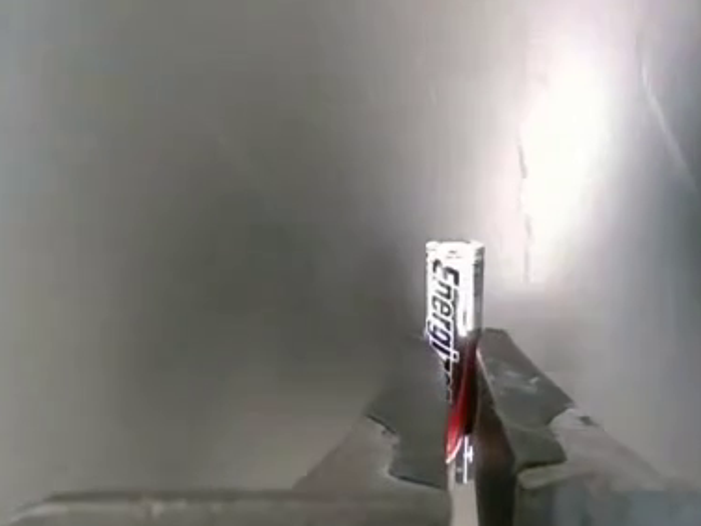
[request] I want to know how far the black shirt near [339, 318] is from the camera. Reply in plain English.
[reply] I can't spot any black shirt.
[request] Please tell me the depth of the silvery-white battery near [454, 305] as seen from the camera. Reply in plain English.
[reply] The depth is 9.9 centimeters.
